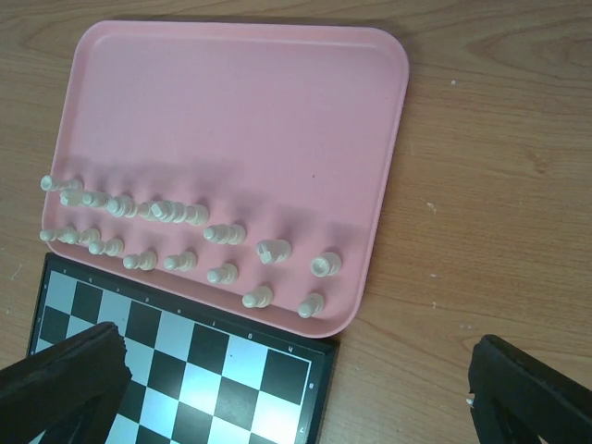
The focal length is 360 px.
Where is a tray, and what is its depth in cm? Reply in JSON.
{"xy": [265, 124], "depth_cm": 28.3}
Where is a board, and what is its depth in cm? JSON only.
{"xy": [218, 376], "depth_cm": 27.1}
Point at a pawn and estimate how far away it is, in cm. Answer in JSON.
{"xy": [313, 304], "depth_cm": 24.8}
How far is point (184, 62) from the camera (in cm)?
31.0
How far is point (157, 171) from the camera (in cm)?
31.4
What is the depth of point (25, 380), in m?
0.062
